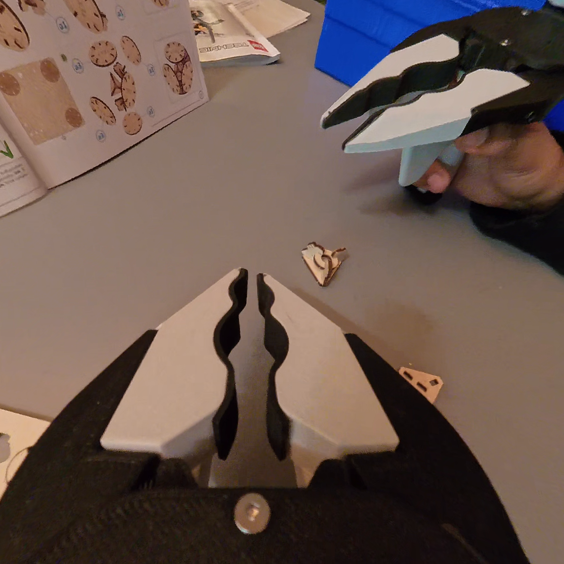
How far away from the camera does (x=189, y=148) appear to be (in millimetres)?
266

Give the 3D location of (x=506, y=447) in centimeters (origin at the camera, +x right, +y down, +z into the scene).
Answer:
(13.4, 10.1, 18.9)

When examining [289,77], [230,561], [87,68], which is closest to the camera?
[230,561]

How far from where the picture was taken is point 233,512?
0.154 ft

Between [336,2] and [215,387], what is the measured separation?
427 mm

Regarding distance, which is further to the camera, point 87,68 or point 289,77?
point 289,77

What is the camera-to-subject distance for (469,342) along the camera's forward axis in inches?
8.96

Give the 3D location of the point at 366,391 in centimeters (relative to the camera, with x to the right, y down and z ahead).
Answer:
(2.1, 2.8, 7.6)

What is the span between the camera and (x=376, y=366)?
84mm

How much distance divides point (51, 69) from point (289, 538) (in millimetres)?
263

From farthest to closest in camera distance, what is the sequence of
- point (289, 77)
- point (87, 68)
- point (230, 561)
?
point (289, 77) → point (87, 68) → point (230, 561)

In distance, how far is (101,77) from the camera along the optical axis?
21.4cm

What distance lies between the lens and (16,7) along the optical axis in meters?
0.167

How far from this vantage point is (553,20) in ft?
0.696

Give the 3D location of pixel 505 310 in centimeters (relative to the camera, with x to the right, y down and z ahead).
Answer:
(17.4, 2.5, 25.5)

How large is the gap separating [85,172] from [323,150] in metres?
0.212

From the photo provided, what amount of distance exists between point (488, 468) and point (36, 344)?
258mm

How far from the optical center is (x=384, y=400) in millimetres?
74

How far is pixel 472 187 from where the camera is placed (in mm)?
277

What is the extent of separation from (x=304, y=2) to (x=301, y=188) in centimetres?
44.5

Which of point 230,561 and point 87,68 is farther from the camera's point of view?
point 87,68

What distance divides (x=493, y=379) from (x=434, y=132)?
0.531 ft
